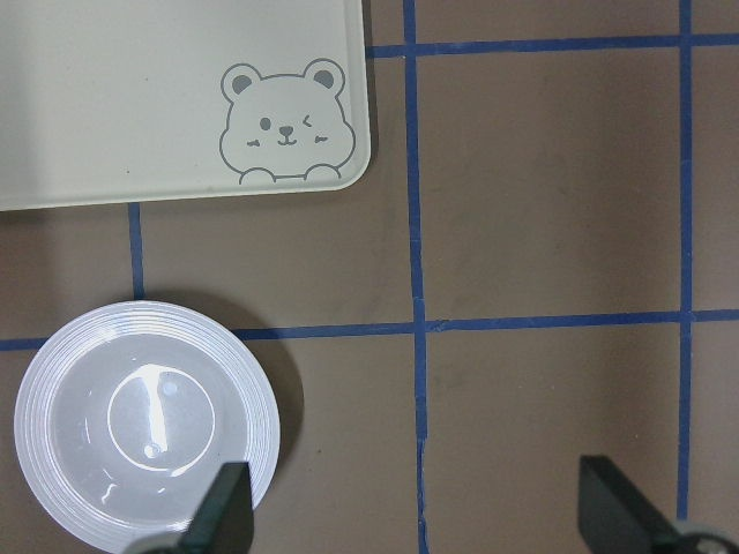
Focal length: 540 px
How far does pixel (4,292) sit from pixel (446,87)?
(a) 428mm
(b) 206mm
(a)
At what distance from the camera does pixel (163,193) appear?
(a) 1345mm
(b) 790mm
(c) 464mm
(c)
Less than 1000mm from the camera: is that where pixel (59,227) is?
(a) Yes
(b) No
(a)
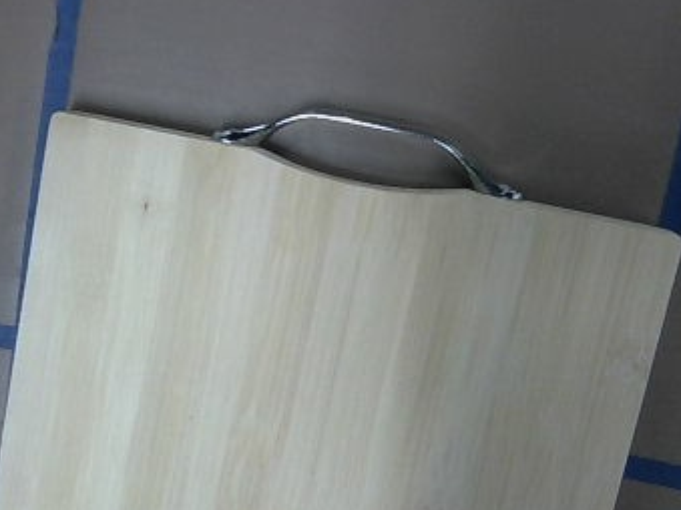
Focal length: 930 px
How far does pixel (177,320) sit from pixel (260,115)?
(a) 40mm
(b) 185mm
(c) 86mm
(c)
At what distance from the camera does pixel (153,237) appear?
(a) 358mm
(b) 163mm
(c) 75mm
(a)
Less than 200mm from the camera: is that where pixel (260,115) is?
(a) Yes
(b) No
(b)
